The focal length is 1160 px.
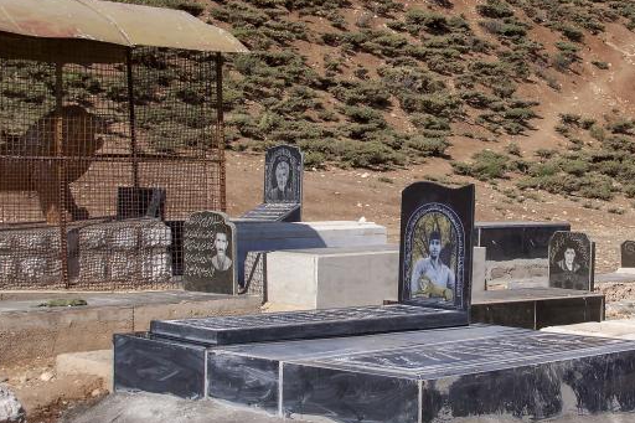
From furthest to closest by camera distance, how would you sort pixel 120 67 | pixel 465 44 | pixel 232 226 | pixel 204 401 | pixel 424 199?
1. pixel 465 44
2. pixel 120 67
3. pixel 232 226
4. pixel 424 199
5. pixel 204 401

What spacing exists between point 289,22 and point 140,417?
1244 inches

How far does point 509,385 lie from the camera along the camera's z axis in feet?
25.4

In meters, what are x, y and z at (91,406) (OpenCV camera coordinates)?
(-1.72, 1.49, 9.19)

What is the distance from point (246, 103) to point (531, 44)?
1616 centimetres

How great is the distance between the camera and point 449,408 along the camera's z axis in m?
7.43

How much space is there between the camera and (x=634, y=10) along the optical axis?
50.2m

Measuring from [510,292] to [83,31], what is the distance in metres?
5.86

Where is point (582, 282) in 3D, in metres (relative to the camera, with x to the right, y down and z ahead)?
(3.32, 0.89, 14.38)

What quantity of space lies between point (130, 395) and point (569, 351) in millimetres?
3354

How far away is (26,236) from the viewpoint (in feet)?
44.0

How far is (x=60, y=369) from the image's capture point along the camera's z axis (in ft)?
34.2

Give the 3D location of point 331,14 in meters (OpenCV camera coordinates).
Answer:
(0.51, -6.99, 41.24)

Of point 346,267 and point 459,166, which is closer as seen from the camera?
point 346,267

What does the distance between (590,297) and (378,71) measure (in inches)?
989

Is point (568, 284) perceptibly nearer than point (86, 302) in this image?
No

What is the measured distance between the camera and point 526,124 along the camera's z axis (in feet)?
123

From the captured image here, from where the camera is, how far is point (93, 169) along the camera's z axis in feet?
60.0

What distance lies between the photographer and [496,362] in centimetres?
800

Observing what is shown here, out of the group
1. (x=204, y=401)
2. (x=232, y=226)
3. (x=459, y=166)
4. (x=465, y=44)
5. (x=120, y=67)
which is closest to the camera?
(x=204, y=401)

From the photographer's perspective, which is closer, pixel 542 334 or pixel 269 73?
pixel 542 334

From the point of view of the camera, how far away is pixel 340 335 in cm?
970

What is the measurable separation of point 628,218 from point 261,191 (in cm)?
967
